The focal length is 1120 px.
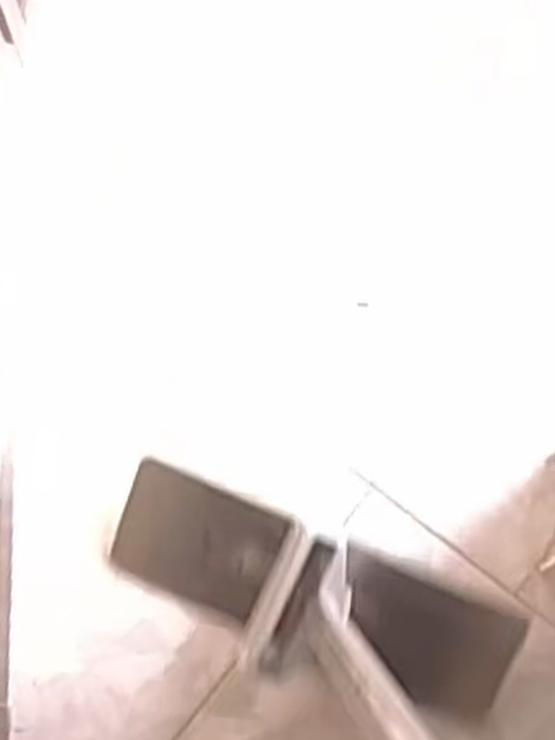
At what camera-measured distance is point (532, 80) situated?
1472 millimetres

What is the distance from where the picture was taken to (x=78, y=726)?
1.160 meters

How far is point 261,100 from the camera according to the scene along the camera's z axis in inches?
57.74

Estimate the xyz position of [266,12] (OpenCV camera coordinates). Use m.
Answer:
(-0.015, -0.471, 1.505)

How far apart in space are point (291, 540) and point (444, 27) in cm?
75.7

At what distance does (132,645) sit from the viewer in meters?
1.197

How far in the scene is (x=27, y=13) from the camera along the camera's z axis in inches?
55.75

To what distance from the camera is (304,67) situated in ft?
4.889

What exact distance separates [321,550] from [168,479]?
0.623ft

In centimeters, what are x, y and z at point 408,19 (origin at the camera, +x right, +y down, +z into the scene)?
(17.3, -46.3, 150.6)

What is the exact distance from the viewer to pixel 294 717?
1169 mm

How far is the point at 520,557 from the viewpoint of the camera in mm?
1242

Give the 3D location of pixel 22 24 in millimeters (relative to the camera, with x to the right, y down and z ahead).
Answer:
(-309, -415, 1380)

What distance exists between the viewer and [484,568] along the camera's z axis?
1.262m
